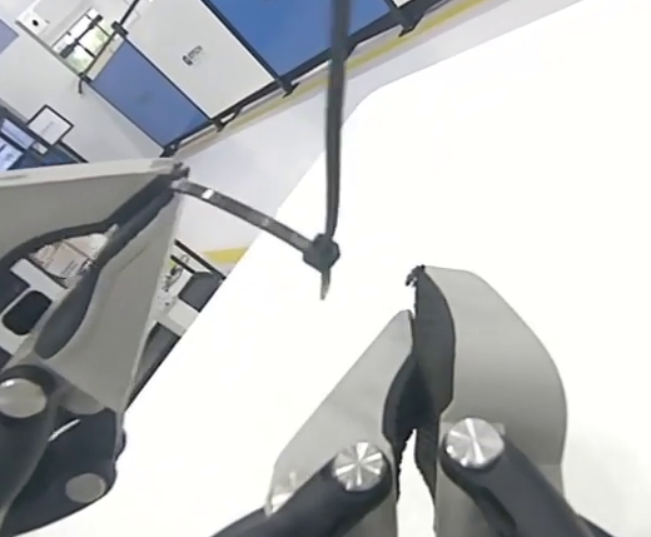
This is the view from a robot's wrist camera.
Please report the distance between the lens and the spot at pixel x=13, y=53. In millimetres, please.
4939mm
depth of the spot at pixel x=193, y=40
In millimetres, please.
4142mm
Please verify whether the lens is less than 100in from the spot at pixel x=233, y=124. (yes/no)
No
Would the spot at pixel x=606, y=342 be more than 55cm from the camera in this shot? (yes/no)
No
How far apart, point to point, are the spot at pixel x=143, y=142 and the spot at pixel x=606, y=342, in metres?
5.506m
